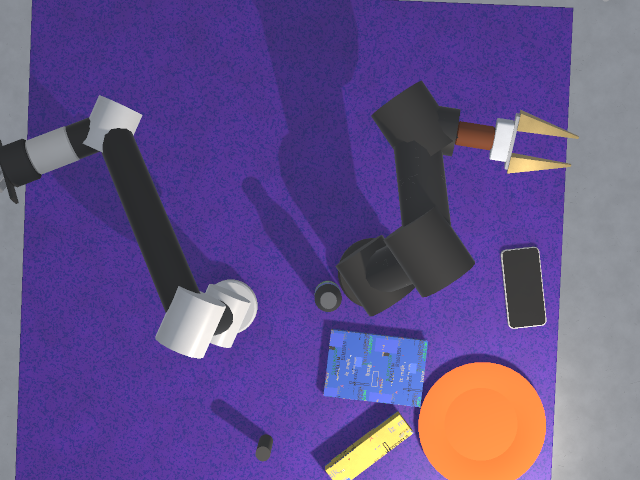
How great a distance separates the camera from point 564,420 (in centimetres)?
224.4

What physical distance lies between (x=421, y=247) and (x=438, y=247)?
2.7 centimetres

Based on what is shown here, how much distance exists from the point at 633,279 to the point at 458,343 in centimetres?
91.1

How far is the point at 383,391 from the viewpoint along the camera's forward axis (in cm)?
155.7

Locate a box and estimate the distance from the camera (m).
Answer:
(369, 448), 1.540 m

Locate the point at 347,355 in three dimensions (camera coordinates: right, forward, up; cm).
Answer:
(5.5, 155.6, -23.0)

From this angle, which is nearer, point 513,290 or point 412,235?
point 412,235

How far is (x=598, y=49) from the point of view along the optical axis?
2.225m

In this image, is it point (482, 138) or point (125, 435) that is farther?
point (125, 435)

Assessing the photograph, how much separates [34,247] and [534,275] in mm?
1004

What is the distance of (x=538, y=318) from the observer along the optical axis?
156.5 cm

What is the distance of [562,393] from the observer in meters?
2.242

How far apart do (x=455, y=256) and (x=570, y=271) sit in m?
1.106

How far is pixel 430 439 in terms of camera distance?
1565 mm

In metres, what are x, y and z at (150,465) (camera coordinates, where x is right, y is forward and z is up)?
(-0.342, 1.578, -0.455)

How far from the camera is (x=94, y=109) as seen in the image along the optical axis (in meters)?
1.354

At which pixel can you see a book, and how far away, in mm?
(375, 368), 1556 mm

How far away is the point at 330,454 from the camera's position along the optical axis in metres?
1.578
